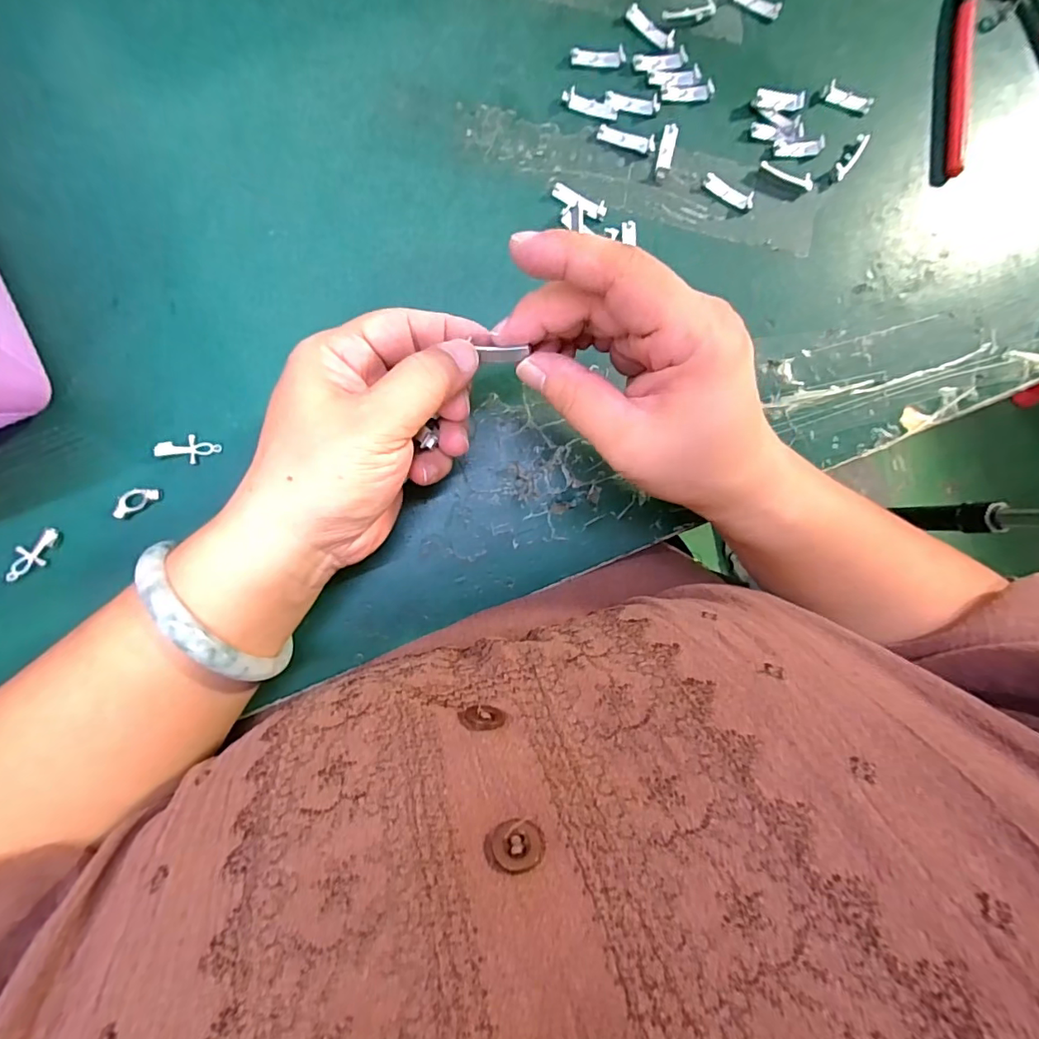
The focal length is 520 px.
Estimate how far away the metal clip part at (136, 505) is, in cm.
24.2
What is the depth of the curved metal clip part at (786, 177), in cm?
28.4
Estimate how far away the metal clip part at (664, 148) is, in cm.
27.8
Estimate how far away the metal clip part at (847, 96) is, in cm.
28.7
